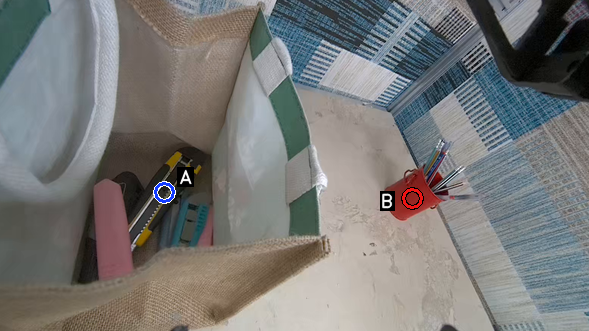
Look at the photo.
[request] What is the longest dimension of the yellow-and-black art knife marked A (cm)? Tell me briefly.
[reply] Probably 13.5cm.
